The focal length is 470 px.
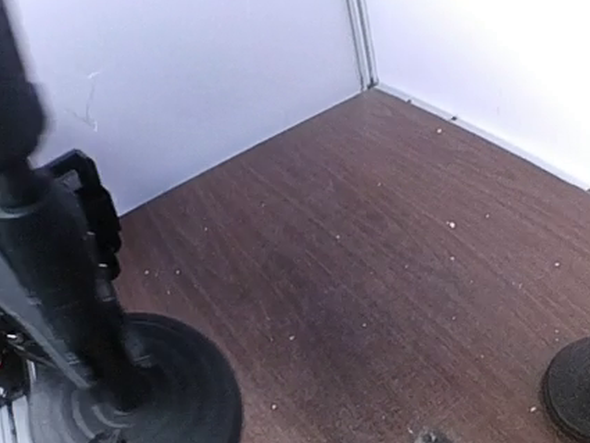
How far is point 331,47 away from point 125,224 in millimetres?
490

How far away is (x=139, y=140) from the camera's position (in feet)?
2.40

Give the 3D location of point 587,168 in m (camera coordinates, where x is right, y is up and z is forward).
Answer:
(0.401, 0.068, 0.557)

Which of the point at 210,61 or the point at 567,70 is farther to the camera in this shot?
the point at 210,61

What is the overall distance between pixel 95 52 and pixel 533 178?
65.2 cm

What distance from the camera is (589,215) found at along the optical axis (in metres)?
0.51

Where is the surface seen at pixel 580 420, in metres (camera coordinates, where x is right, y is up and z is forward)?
(0.245, -0.169, 0.327)

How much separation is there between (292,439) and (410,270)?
0.747 ft

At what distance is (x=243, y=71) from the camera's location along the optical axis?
77.1 cm

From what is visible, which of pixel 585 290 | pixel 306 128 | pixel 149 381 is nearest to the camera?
pixel 149 381

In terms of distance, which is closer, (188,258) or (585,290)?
(585,290)

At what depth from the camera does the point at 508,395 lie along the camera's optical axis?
38.0 cm

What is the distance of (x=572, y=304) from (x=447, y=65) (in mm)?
439

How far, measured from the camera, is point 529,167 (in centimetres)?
60.2

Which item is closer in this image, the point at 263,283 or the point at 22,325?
the point at 22,325

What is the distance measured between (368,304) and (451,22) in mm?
447

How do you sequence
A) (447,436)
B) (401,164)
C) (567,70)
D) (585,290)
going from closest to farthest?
(447,436) < (585,290) < (567,70) < (401,164)

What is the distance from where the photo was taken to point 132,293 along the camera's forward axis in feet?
1.89

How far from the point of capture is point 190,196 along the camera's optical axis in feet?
2.33

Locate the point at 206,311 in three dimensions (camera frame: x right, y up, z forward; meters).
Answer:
(-0.102, -0.105, 0.532)

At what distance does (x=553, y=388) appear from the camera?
359 mm

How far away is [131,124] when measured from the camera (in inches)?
27.91

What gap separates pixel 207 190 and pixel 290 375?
35.7 cm
